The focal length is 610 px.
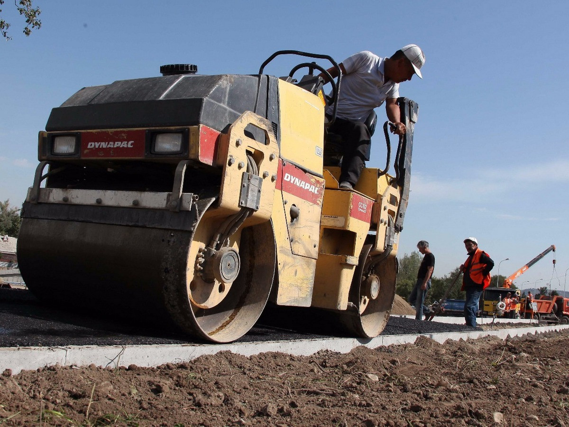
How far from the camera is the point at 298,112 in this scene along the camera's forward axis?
4.58m

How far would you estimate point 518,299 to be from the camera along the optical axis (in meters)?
20.3

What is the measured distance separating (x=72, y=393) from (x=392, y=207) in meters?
3.89

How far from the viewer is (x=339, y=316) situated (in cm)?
546

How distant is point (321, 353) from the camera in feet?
15.3

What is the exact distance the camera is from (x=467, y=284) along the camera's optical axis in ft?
30.0

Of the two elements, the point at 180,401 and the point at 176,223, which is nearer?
the point at 180,401

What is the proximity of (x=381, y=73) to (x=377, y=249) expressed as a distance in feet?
5.25

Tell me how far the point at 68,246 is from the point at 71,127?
81 cm

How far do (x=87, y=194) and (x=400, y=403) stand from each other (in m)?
2.25

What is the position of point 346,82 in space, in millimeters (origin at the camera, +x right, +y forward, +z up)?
(571, 5621, 1210)

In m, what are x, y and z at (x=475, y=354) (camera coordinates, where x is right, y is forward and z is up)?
(1.84, 5.86, -1.36)

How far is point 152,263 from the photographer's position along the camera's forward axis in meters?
3.49

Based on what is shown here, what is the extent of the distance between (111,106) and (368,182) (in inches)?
101

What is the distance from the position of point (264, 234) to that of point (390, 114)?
232cm

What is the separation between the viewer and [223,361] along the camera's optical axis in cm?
356

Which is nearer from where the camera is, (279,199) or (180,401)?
(180,401)

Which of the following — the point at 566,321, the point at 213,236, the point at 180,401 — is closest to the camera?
the point at 180,401

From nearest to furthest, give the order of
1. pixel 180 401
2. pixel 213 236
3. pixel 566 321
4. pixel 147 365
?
1. pixel 180 401
2. pixel 147 365
3. pixel 213 236
4. pixel 566 321

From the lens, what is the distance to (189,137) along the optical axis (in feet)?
11.7

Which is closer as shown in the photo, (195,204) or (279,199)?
(195,204)

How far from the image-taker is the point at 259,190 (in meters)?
3.84

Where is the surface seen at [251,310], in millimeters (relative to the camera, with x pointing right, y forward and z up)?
(-229, 4230, -670)
